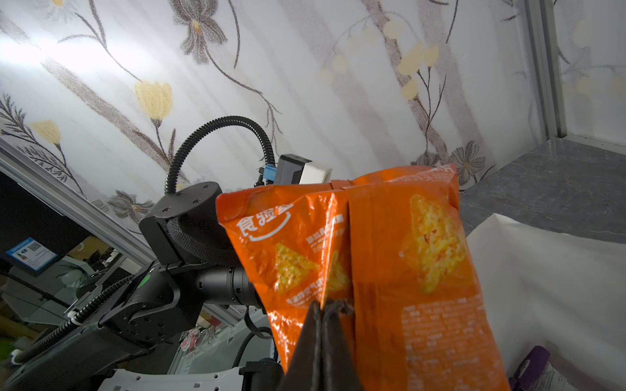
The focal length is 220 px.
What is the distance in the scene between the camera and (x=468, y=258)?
0.315 feet

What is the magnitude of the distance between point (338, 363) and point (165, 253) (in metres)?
0.22

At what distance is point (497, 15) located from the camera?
0.45 metres

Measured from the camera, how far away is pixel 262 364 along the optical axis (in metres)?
0.37

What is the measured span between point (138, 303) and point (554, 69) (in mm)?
794

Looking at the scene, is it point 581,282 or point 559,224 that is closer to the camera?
point 581,282

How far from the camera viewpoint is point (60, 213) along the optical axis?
0.52 meters

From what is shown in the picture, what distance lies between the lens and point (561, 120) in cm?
51.4

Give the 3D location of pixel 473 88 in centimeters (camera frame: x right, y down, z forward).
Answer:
(34.5, -21.1, 50.3)

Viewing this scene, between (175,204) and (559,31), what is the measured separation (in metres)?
0.71

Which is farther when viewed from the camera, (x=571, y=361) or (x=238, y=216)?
(x=571, y=361)

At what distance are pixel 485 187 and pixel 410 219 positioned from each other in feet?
1.84

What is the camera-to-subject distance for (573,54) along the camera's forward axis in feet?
1.42

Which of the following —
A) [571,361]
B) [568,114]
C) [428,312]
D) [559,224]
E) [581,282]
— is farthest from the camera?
[568,114]

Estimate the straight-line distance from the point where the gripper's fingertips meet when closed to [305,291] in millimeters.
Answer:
10

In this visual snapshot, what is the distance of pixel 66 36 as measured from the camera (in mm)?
399

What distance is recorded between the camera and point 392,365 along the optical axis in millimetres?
88

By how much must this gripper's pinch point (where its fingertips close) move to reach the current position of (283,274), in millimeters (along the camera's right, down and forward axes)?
(-15, -15, 3)

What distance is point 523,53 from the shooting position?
477mm

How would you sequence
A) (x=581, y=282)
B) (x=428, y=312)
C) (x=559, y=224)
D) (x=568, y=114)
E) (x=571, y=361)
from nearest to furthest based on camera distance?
(x=428, y=312) → (x=581, y=282) → (x=571, y=361) → (x=559, y=224) → (x=568, y=114)

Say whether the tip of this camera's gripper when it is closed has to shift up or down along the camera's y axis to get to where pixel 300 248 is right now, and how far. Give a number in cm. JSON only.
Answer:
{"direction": "up", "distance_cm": 2.5}

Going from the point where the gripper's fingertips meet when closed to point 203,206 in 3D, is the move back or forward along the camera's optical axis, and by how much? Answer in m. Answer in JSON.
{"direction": "forward", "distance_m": 0.108}

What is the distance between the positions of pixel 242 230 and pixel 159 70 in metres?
0.50

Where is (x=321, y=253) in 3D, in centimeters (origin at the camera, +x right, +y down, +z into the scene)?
(0.0, 2.7, 9.6)

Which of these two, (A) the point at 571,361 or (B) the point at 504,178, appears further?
(B) the point at 504,178

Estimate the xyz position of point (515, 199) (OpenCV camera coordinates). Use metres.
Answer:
(0.411, 0.023, 0.469)

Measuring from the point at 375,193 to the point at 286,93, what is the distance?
1.422ft
